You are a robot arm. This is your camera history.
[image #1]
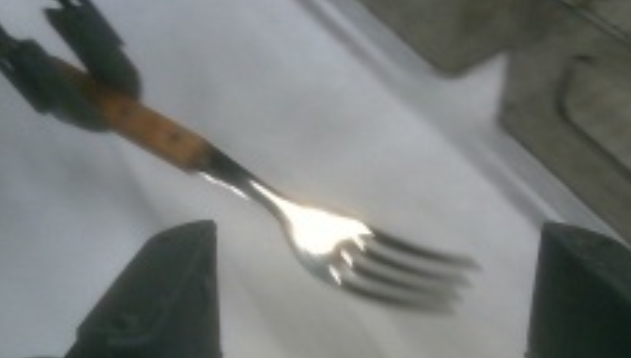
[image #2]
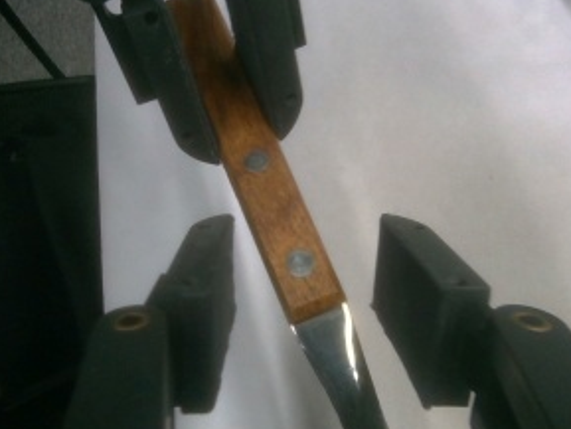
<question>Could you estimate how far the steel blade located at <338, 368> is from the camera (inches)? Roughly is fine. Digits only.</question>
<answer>3</answer>
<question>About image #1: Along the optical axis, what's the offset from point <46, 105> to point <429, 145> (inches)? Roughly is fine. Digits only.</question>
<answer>2</answer>
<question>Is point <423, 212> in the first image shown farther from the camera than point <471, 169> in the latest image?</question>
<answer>Yes.</answer>
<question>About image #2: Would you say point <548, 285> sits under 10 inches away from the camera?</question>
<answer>Yes.</answer>
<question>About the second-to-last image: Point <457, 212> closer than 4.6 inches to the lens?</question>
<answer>No.</answer>
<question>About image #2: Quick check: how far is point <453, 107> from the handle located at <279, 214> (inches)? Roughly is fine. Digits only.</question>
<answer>4</answer>
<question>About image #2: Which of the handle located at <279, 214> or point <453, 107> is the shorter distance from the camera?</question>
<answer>handle located at <279, 214></answer>
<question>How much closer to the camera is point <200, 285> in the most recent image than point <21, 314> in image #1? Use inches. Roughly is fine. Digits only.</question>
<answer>6</answer>
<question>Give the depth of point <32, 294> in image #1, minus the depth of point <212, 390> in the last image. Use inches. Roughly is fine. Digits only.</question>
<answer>7</answer>
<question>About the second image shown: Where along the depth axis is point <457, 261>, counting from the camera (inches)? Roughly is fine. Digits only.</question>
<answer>3</answer>
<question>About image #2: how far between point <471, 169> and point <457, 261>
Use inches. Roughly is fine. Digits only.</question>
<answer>4</answer>
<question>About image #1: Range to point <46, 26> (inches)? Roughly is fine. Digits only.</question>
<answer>14</answer>
